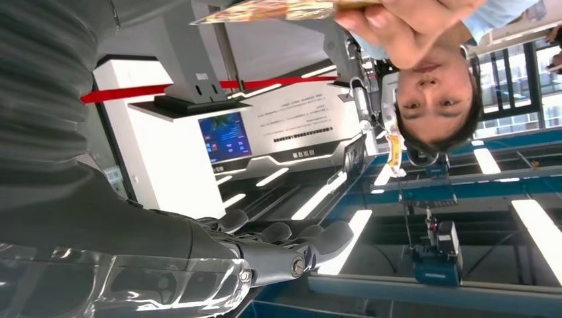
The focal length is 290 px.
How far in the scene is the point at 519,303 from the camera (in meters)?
1.725

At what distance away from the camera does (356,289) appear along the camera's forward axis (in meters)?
2.211

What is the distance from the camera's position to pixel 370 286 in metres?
2.139

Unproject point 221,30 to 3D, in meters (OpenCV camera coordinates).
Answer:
(-0.383, -0.856, 1.846)

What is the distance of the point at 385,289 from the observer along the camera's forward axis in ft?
6.826

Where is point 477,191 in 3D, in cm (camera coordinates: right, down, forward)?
(243.3, 35.1, 349.1)

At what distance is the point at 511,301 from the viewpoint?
174.3cm

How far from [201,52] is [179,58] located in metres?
0.142

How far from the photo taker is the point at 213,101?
1.325m

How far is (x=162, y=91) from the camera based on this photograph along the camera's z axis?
1.363 meters

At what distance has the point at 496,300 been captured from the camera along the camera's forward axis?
177.5 cm

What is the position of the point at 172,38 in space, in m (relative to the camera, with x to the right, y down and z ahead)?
(-0.472, -0.544, 1.246)

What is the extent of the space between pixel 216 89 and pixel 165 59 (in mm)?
255

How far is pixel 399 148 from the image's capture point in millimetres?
1852
